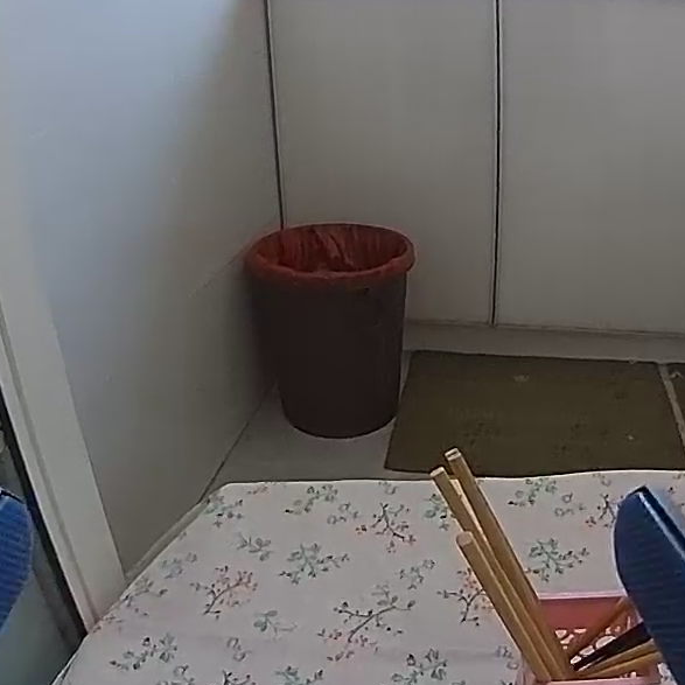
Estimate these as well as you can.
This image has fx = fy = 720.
The brown bin is approximately nine inches in width.
Physically, the brown bin is about fifteen inches in length.
The brown bin lies at roughly forty-two inches from the camera.
